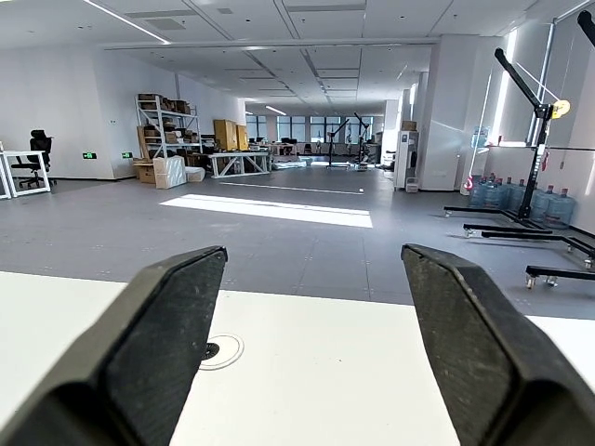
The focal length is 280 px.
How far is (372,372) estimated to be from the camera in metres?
0.306

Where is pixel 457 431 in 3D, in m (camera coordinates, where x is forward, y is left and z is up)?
(0.071, -0.037, -0.049)

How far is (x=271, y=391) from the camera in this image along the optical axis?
0.923ft

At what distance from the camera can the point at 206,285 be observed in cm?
8.7

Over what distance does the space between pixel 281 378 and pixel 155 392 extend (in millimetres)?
258

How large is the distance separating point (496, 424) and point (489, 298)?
0.090 feet

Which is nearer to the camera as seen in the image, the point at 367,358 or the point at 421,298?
the point at 421,298

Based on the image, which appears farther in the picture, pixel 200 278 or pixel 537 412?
pixel 200 278

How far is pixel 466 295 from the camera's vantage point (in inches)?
2.52

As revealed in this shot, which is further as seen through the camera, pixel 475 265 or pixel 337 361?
pixel 337 361

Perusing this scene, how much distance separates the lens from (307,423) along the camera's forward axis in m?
0.251

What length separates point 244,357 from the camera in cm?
32.5

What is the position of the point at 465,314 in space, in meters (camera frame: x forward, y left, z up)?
(0.065, -0.035, -0.018)

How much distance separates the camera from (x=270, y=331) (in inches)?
14.49

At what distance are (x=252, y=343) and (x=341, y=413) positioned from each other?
13.4cm

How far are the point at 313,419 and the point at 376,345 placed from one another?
0.125 metres

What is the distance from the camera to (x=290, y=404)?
0.879ft

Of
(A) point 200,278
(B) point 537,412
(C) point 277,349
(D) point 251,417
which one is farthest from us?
(C) point 277,349

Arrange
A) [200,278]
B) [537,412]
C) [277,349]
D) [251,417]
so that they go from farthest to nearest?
[277,349], [251,417], [200,278], [537,412]

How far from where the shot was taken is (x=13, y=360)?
1.019 ft

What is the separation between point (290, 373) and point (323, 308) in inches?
4.92

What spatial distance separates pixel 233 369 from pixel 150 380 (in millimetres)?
272

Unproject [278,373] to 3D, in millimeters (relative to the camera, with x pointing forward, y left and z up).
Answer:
(303, 33, -147)
